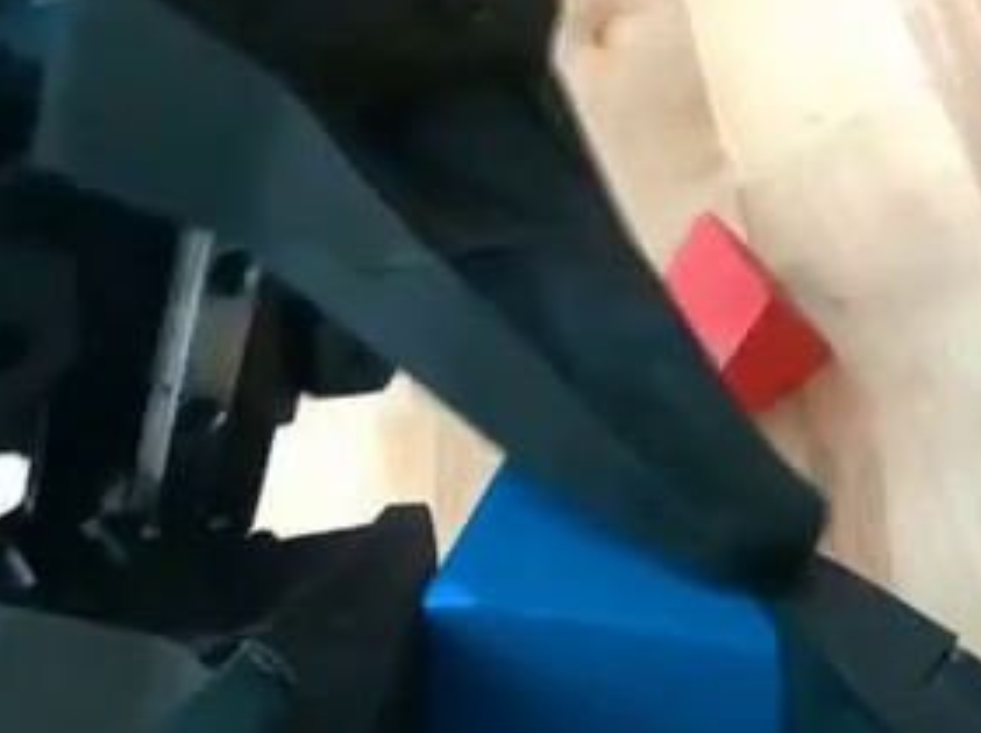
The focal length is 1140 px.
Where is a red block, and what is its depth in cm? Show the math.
Location: (762, 340)
Edges: (682, 245), (795, 387)
Size in the image = √((795 − 682)² + (387 − 245)²) = 181 px
Physical size ≈ 3.6 cm
Distance from the camera = focal length × physical size / size in the image = 1140 × 3.6 / 181 = 22.7 cm
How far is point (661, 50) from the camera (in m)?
0.298
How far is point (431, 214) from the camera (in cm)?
10.9
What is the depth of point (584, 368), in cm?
9.7
